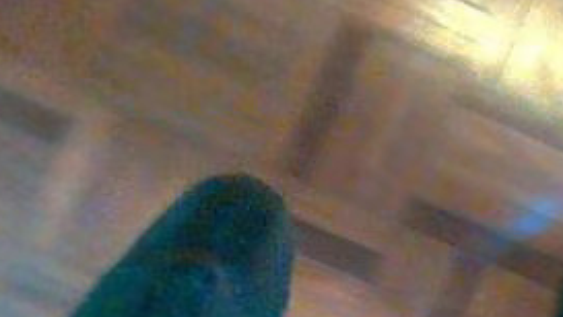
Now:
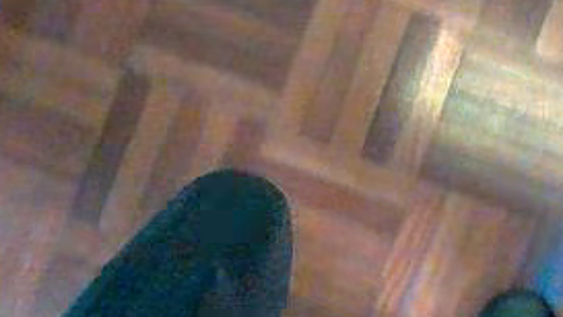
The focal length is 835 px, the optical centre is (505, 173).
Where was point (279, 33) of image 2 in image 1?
out of view
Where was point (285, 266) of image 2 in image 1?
on the gripper
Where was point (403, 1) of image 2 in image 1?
out of view
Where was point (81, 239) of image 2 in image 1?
out of view
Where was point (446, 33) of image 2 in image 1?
out of view
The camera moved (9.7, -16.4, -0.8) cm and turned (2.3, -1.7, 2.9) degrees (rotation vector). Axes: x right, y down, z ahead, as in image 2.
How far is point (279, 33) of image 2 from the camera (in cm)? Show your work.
Match in image 1: out of view, so can't triangulate
Depth by eye ≈ 64.0 cm
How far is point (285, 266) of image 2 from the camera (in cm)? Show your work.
Match in image 1: it moves with the camera, so can't triangulate
Depth by eye ≈ 9.9 cm
